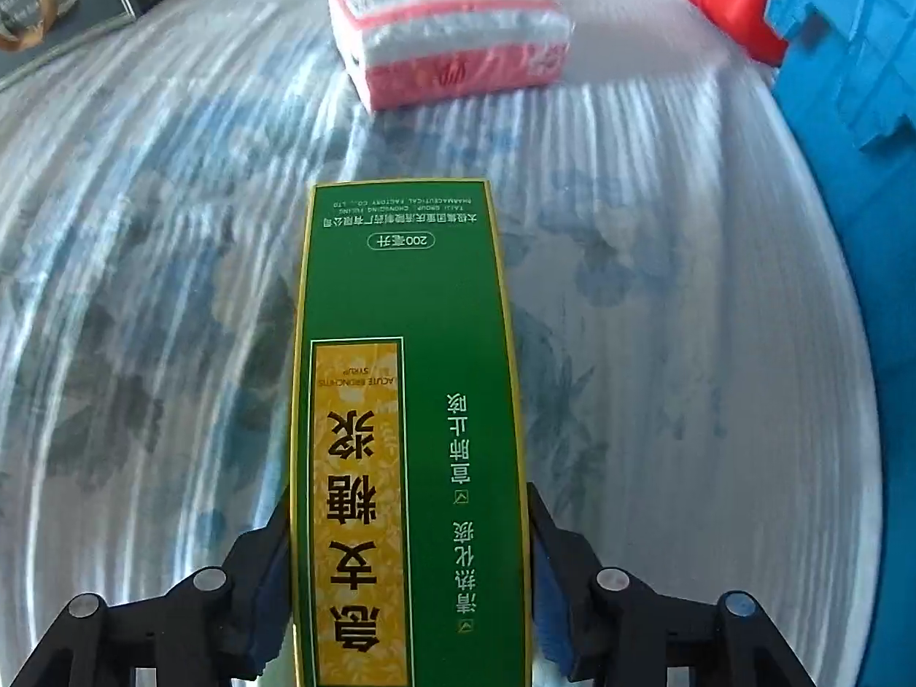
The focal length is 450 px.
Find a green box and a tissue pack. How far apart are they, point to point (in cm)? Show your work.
Green box: at (410, 460), depth: about 9.8 cm
Tissue pack: at (450, 45), depth: about 17.4 cm
Gap across the image: about 17.8 cm
Depth gap = 17.4 - 9.8 = 7.6 cm
Distance = sqrt(gap across the image^2 + depth gap^2) = sqrt(17.8^2 + 7.6^2) = 19.4 cm
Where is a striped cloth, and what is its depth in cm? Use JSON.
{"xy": [128, 313], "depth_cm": 17.9}
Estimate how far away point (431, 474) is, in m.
0.097
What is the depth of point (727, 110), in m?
0.217
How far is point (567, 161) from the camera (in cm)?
19.6
